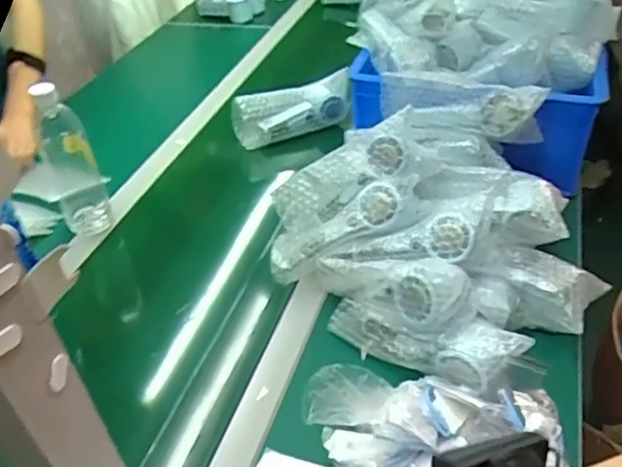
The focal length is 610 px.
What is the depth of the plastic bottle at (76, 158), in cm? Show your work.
Edges: (41, 81), (95, 234)
Actual span ≈ 22.6 cm
Span in the image = √((95 - 41)² + (234 - 81)²) = 162 px
Depth = focal length × actual span / span in the image = 610 × 22.6 / 162 = 85.1 cm
